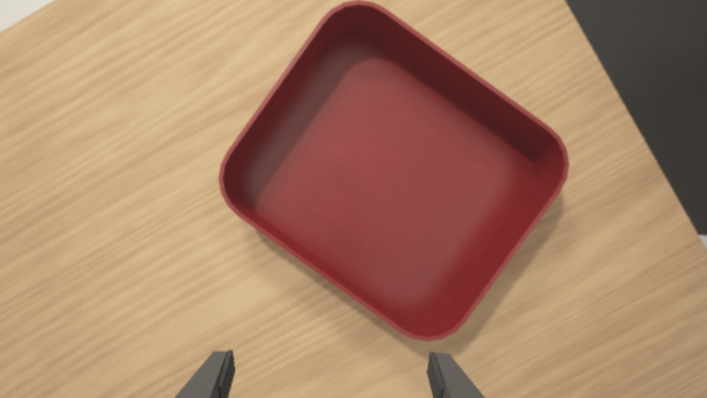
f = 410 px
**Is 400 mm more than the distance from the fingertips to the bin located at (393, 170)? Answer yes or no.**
Yes

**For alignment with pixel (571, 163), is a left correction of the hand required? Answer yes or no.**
No

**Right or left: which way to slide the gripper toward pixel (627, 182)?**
Right

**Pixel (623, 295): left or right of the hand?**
Right

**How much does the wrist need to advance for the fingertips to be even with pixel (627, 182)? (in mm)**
261 mm

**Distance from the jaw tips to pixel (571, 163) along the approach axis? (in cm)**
26.8 cm

